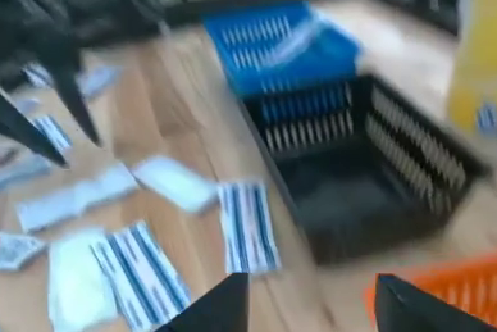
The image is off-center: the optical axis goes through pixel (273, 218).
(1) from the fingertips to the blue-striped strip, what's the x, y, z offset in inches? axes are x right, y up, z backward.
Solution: -1.2, 0.6, -6.9
